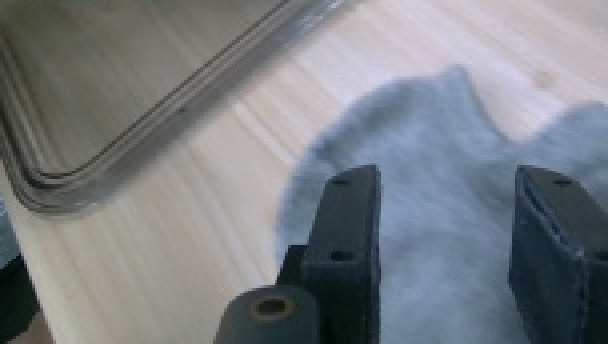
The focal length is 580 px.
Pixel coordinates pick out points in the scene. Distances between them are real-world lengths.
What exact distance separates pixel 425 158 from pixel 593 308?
0.302 feet

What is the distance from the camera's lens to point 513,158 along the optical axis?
0.141 meters

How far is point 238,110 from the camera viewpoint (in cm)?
19.2

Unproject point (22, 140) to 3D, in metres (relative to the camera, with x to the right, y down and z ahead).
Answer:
(-0.100, -0.011, 0.226)

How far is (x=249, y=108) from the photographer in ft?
0.625

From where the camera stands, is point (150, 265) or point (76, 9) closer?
point (150, 265)

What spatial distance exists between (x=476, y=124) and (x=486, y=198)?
23mm

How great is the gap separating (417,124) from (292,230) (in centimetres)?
4.5

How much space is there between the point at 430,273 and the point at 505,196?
0.026 m

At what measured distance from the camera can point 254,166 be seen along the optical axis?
17.8cm

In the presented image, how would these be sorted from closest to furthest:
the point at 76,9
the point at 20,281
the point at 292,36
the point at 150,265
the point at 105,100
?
the point at 150,265, the point at 292,36, the point at 105,100, the point at 76,9, the point at 20,281

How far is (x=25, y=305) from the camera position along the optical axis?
394mm

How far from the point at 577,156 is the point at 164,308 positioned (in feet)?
0.386

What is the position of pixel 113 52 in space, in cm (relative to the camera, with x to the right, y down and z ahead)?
(-7.1, -4.6, 23.4)

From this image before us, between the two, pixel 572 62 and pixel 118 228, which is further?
pixel 118 228

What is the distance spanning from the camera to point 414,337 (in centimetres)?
13.0

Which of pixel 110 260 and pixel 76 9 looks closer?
pixel 110 260

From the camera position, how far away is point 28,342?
303 millimetres

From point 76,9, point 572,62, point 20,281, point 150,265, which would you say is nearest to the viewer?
point 572,62

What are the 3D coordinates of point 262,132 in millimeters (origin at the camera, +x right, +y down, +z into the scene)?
(-12, -12, 183)

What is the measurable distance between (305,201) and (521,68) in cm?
7.0

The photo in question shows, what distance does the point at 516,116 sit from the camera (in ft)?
0.481

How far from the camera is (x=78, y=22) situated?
25.5cm
